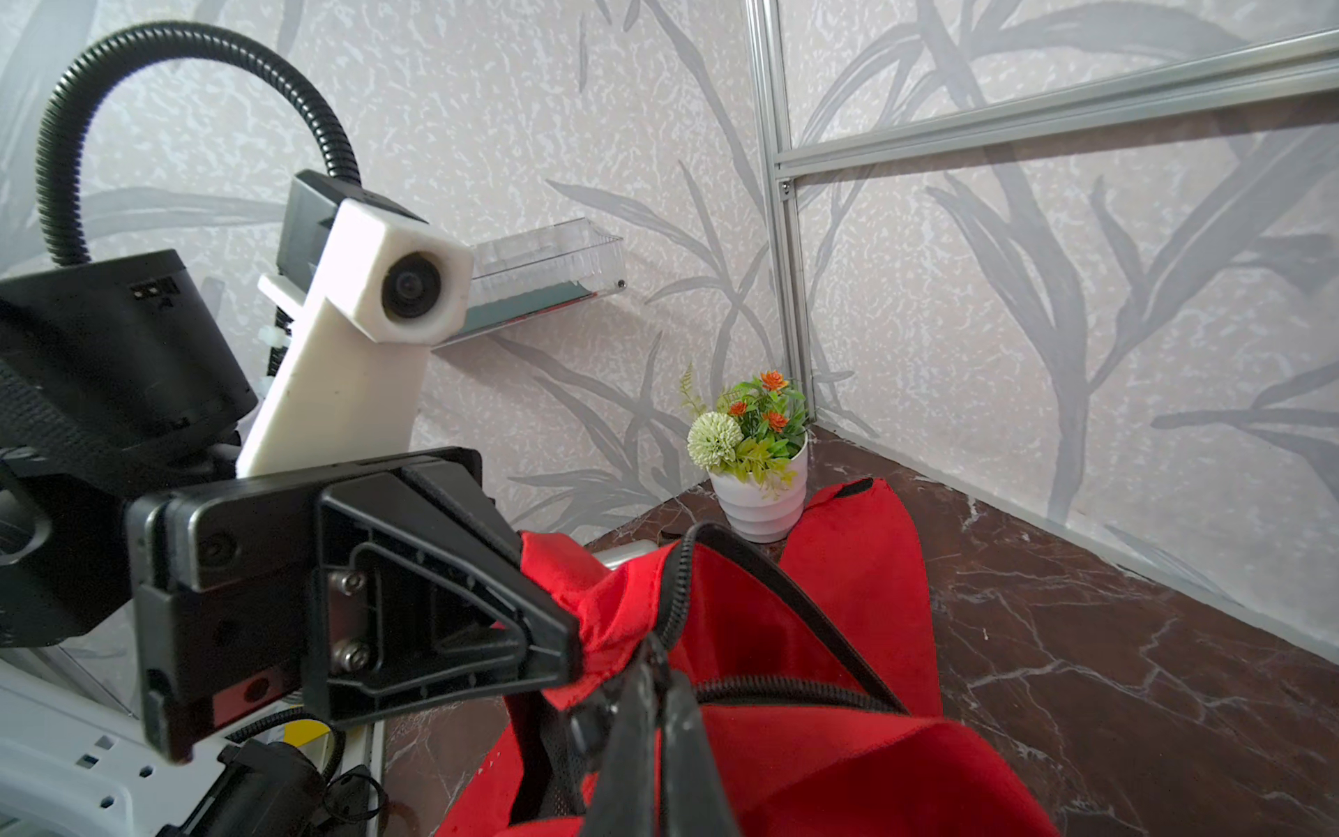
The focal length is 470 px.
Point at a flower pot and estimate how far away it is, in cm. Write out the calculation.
Position in the image: (760, 513)
Edges: (725, 514), (806, 484)
Size in pixels = √((806 − 725)² + (514 − 484)²) = 86 px
True size ≈ 10.3 cm
Distance from the camera = focal length × true size ÷ size in pixels = 470 × 10.3 ÷ 86 = 56.3 cm
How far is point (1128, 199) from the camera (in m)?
0.391
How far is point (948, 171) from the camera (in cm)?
50.7
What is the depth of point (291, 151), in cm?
48.3
